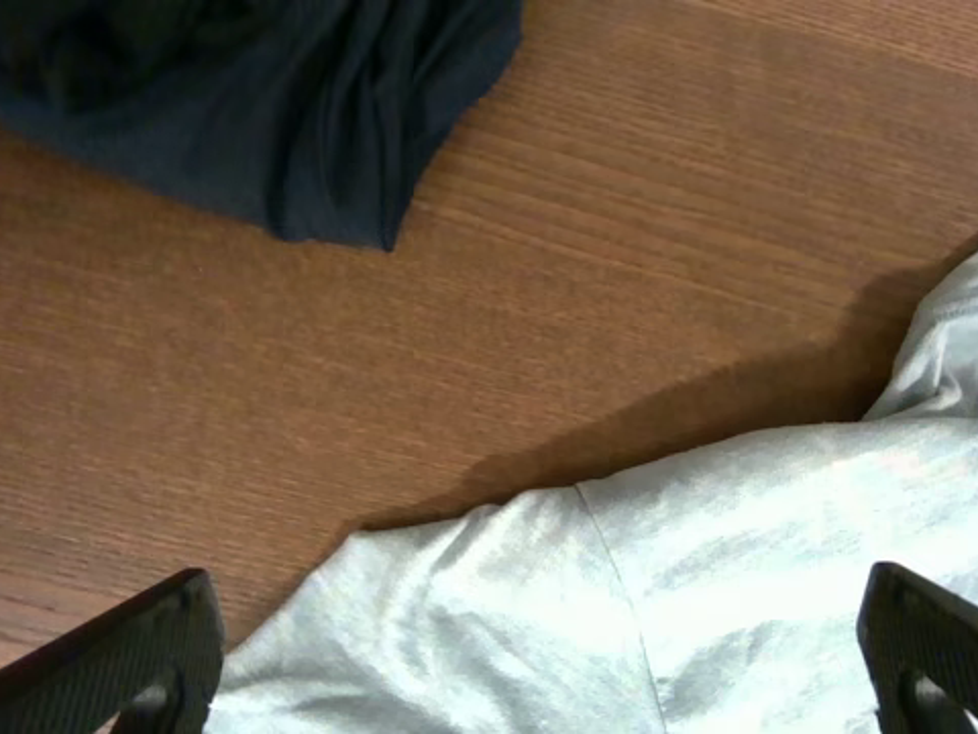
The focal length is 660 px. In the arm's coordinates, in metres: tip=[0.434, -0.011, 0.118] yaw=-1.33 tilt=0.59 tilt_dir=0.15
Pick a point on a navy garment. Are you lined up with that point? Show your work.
Navy garment: pixel (269, 109)
Going straight down, the gripper lands at: (518, 518)
Error right in the image: about -0.075 m
Error up in the image: about 0.121 m
Image right, in the arm's axes = (cos(yaw), sin(yaw)) = (cos(-1.33), sin(-1.33)) = (0.238, -0.971)
Image up, in the arm's axes = (-sin(yaw), cos(yaw)) = (0.971, 0.238)
Move = error right * image right + error up * image up = -0.075 * (0.238, -0.971) + 0.121 * (0.971, 0.238) = (0.100, 0.102) m
New position = tip + move = (0.434, -0.011) + (0.100, 0.102) = (0.534, 0.091) m
Distance to move = sqrt(0.100^2 + 0.102^2) = 0.143 m
Lined up (within 0.02 m)? 0.143 >= 0.02, so no
